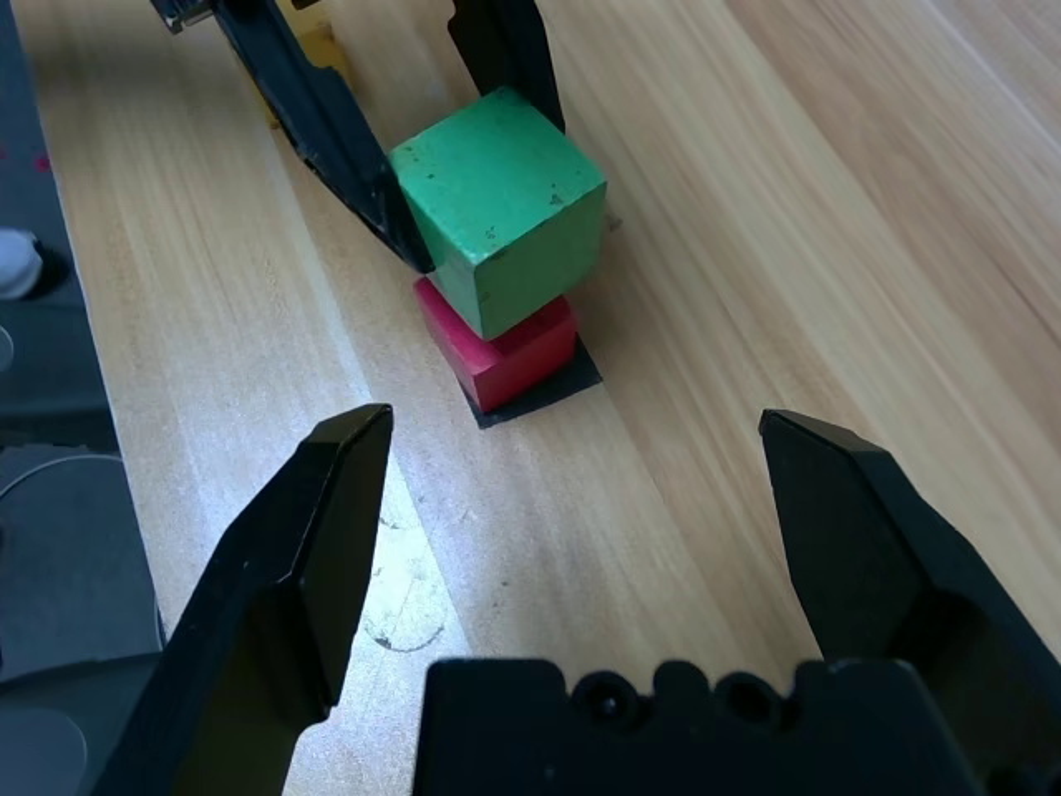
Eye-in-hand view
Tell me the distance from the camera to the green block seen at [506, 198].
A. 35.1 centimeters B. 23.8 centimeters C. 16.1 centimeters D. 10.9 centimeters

C. 16.1 centimeters

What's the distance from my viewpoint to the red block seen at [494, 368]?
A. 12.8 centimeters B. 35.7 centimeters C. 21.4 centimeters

C. 21.4 centimeters

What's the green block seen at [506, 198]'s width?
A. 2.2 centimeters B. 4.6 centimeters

B. 4.6 centimeters

